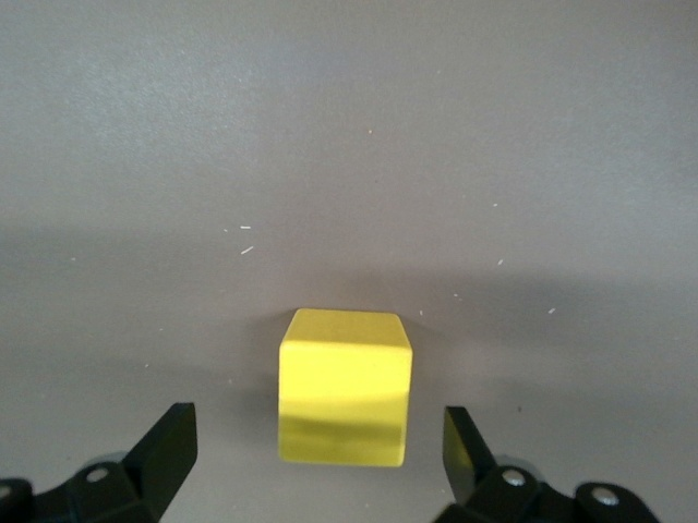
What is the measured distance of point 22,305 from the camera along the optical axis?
202mm

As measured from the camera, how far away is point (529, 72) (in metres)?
0.184

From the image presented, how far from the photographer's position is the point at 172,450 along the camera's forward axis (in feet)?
0.429

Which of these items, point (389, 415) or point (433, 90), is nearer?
point (389, 415)

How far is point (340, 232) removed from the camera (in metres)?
0.196

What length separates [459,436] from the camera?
0.412 ft

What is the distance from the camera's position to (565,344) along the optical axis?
0.671 ft

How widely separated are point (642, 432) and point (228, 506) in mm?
217

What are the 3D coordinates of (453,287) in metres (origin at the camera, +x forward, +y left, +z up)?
(0.200, -0.048, -0.011)

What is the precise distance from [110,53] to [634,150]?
0.778 ft

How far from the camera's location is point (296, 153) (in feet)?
0.623

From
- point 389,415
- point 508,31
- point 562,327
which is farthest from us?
point 562,327

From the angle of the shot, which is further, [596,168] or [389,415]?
[596,168]

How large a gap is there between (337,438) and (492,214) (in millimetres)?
119

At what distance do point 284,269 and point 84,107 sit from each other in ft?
0.375

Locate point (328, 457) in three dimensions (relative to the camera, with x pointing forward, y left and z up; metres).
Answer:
(0.162, 0.009, -0.075)

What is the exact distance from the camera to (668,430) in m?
0.212

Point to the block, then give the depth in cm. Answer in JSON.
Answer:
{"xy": [346, 386], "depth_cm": 15.8}
